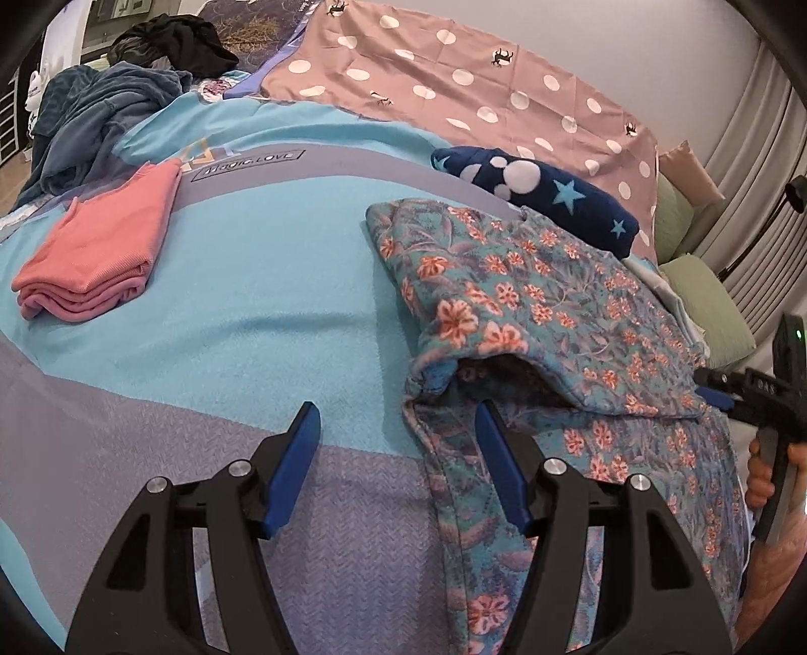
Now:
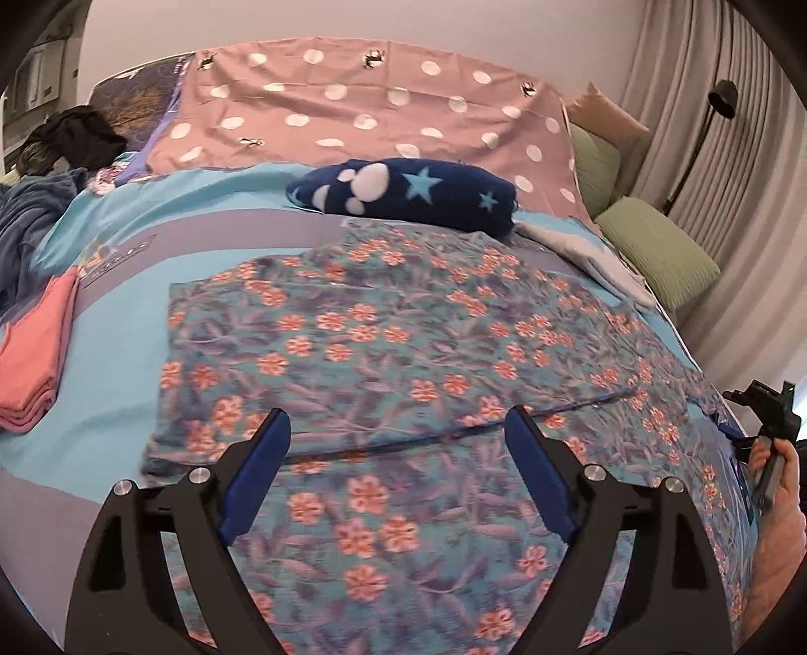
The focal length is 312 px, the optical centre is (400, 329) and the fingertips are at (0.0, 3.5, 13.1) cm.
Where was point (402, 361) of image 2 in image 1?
[573, 349]
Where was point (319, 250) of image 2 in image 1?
[513, 224]
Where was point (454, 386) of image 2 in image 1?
[609, 380]
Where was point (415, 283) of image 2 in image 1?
[585, 279]
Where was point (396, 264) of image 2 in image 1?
[574, 258]
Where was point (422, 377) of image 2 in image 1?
[589, 366]
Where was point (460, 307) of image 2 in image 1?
[604, 308]
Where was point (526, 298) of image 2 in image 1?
[645, 318]
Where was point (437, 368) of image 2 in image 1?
[596, 361]
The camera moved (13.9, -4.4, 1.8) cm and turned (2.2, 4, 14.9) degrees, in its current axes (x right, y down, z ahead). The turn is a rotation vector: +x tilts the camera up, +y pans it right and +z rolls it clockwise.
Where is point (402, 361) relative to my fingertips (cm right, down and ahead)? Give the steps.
Same point in image 1: (573, 349)
Lens distortion: too large to triangulate
Depth by eye ≈ 21.2 cm
Right of the camera = (x − centre x) × depth / focal length = (402 − 400) × 21.2 / 312 = 0.1 cm
Down from the camera = (y − centre y) × depth / focal length = (361 − 329) × 21.2 / 312 = 2.2 cm
From the fingertips = (right, down, depth) − fingertips = (0.1, 2.2, 21.2) − (0.0, 3.5, 13.1) = (0.1, -1.3, 8.1) cm
If I closed now, would that point be between the fingertips? no
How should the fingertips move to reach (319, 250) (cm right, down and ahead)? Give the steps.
Same point in image 1: (513, 224)
Lens distortion: too large to triangulate
Depth by eye ≈ 28.2 cm
Right of the camera ≈ -7.6 cm
Down from the camera ≈ -7.5 cm
From the fingertips = (right, down, depth) − fingertips = (-7.6, -7.5, 28.2) − (0.0, 3.5, 13.1) = (-7.6, -11.0, 15.1) cm
If I closed now, would that point be between the fingertips? no
